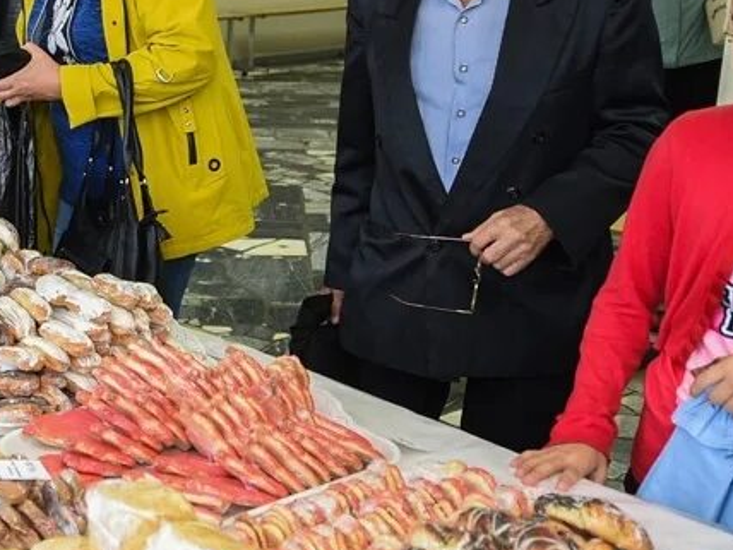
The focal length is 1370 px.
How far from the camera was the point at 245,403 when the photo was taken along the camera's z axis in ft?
7.58

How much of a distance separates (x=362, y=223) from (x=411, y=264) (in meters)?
0.24

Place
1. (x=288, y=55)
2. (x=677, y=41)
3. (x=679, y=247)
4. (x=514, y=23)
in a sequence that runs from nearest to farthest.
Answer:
(x=679, y=247), (x=514, y=23), (x=677, y=41), (x=288, y=55)

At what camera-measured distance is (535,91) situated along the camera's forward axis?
2.79 meters

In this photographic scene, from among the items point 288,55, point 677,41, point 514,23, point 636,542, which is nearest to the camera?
point 636,542

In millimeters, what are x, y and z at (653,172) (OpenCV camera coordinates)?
(488, -175, 2367)

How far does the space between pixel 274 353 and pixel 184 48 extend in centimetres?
215

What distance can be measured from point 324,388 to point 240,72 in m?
10.3

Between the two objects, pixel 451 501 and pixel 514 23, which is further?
pixel 514 23

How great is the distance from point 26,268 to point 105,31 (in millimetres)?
800

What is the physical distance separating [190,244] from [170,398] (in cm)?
133

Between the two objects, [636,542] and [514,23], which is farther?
[514,23]

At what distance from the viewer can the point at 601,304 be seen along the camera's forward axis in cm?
244

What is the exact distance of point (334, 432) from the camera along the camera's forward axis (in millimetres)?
2299

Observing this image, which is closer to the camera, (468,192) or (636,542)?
(636,542)

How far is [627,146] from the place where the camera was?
283cm

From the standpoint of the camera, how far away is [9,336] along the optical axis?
8.37ft

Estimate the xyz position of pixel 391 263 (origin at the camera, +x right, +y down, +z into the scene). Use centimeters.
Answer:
(5, -3, 289)

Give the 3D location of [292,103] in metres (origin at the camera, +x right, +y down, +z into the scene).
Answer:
(-0.62, -1.42, 11.36)

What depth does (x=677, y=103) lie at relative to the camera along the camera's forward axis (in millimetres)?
7167

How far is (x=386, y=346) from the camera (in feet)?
9.62

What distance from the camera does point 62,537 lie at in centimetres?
185

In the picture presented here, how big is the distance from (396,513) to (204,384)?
1.78 feet
